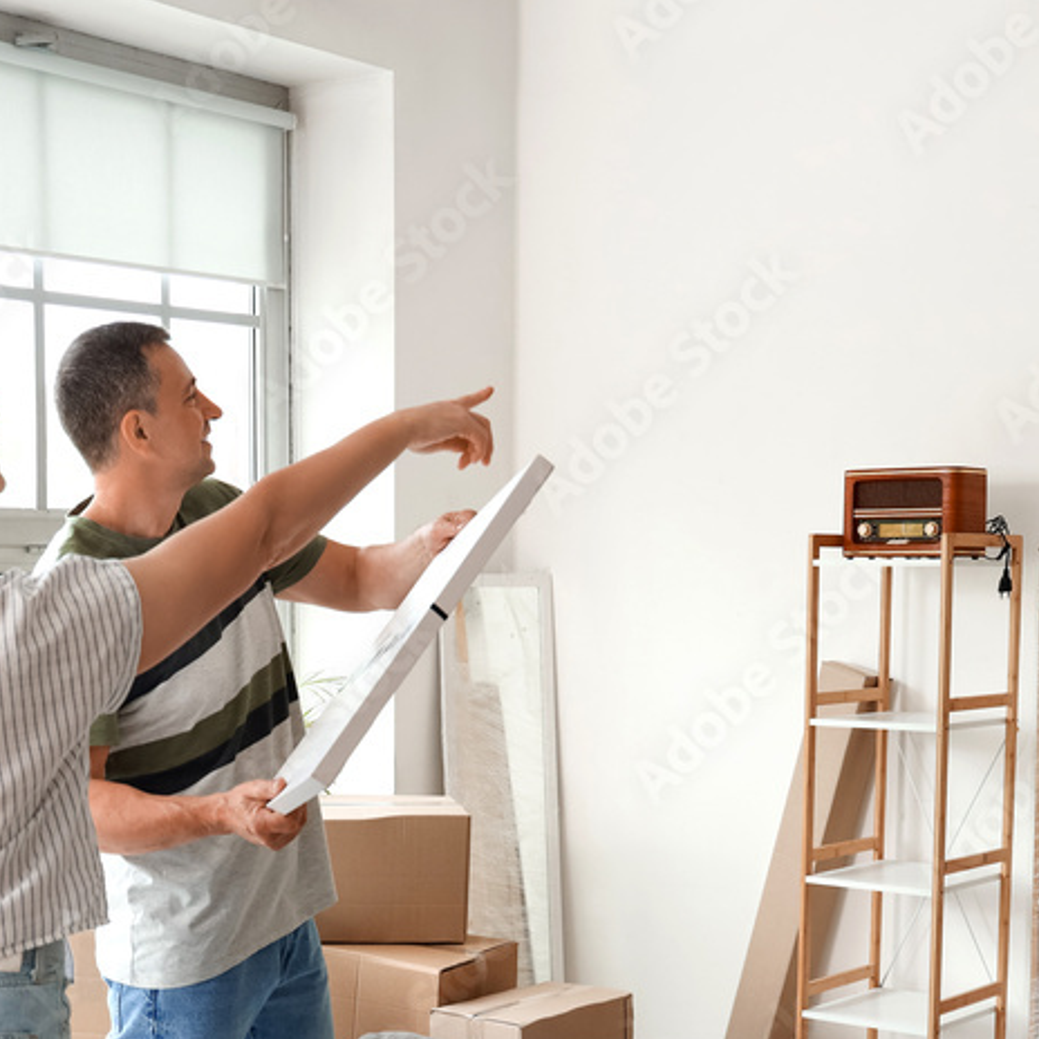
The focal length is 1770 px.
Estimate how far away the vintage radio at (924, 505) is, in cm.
360.7
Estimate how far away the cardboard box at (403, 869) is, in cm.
353.3
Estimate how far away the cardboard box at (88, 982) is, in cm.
329.3
